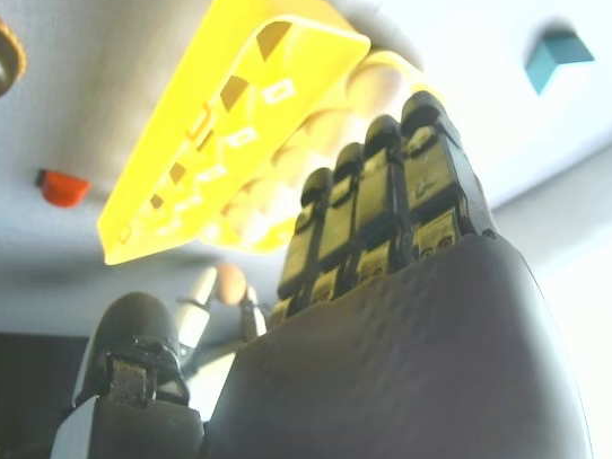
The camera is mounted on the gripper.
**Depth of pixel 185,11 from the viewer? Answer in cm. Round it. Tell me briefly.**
Seen from the camera, pixel 185,11 lies at a depth of 20 centimeters.

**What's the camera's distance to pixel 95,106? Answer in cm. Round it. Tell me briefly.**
The estimated depth of pixel 95,106 from the camera is 25 centimeters.

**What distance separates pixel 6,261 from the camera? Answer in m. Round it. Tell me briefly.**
From the lens, pixel 6,261 is about 0.41 meters away.

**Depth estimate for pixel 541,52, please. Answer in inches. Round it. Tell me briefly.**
The distance from the camera to pixel 541,52 is 10 inches.

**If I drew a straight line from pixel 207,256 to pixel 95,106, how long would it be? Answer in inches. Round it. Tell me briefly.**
Measured in 3D, the distance from pixel 207,256 to pixel 95,106 is 10 inches.

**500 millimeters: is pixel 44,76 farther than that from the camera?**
no

